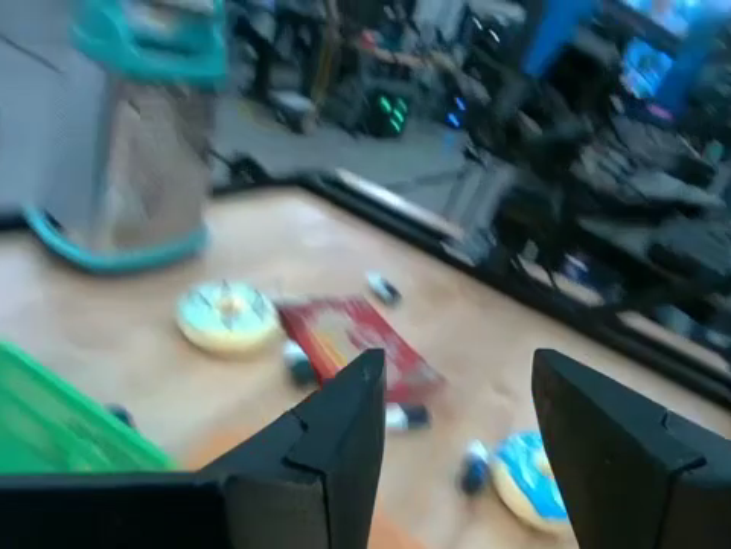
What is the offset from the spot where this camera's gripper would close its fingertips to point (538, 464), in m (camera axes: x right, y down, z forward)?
(0.117, 0.130, 0.269)

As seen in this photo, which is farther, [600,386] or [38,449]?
[38,449]

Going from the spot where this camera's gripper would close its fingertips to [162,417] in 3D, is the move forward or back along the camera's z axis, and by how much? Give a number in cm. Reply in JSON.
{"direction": "forward", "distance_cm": 25.8}

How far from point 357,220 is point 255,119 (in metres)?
3.877

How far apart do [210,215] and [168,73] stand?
261mm

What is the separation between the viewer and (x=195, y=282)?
1.720 feet

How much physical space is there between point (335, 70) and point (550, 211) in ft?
14.995

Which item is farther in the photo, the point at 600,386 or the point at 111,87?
the point at 111,87

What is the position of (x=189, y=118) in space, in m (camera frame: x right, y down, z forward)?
(-0.160, -0.143, 0.469)

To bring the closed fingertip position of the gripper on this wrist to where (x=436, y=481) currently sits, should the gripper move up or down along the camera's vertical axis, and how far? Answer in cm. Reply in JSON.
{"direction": "down", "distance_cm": 14.1}

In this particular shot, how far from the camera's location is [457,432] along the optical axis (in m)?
0.432

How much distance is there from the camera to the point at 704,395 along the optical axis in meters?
0.599

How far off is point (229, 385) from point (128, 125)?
0.752 ft

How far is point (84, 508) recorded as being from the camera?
0.038 m

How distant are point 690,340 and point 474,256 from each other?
363mm

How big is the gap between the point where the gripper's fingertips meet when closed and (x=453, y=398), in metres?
0.383

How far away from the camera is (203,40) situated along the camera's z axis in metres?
0.468

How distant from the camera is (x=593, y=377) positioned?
0.278 feet

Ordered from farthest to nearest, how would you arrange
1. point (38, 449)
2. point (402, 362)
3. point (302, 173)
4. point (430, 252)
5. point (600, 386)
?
point (302, 173), point (430, 252), point (402, 362), point (38, 449), point (600, 386)

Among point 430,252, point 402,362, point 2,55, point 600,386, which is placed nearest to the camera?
point 600,386

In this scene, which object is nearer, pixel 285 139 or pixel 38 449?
pixel 38 449

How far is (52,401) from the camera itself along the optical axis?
303 millimetres

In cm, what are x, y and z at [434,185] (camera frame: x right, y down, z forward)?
(59.9, -75.9, 418.1)

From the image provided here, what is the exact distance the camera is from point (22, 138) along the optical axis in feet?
8.965

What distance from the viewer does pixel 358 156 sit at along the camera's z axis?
428.8 cm

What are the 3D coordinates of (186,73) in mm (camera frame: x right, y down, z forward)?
(-151, -171, 436)

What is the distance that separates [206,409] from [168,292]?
0.523 ft
